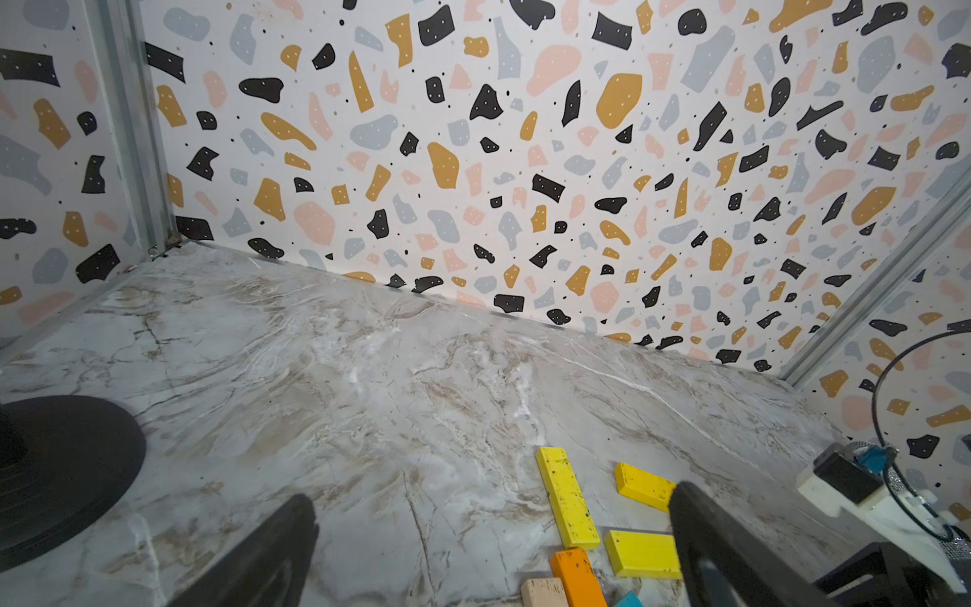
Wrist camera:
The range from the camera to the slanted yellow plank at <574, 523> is 298 millimetres.
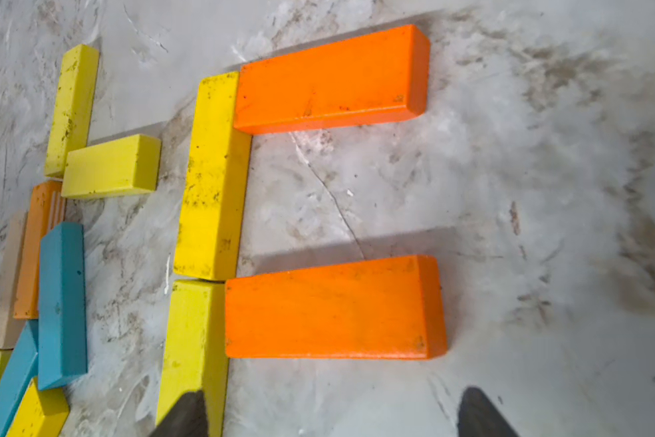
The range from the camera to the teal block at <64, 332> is 262 millimetres.
